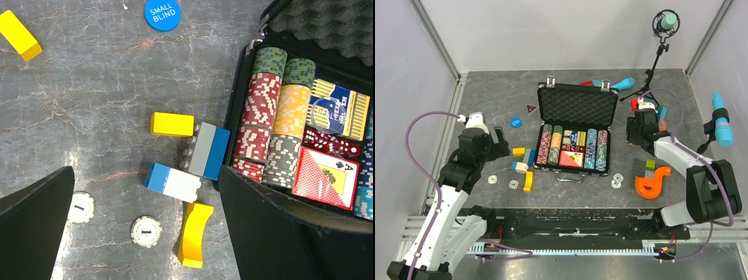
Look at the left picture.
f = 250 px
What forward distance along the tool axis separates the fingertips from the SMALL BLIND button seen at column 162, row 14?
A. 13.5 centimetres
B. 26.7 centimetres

B

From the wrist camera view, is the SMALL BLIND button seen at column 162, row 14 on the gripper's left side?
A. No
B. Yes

A

